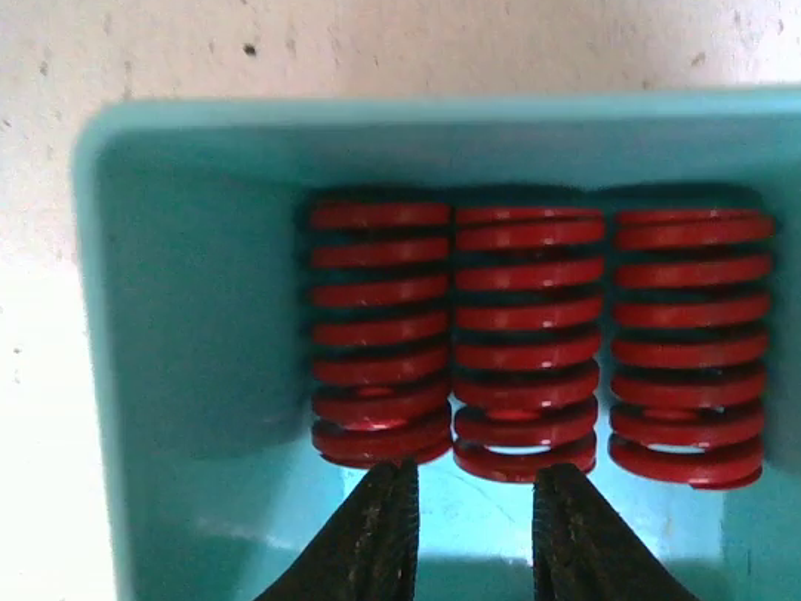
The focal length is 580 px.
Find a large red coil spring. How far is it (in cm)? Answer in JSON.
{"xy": [690, 345], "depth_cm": 11.1}
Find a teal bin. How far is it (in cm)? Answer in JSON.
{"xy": [236, 190], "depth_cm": 10.2}
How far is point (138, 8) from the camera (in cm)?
13.5
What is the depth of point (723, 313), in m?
0.110
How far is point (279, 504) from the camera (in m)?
0.113
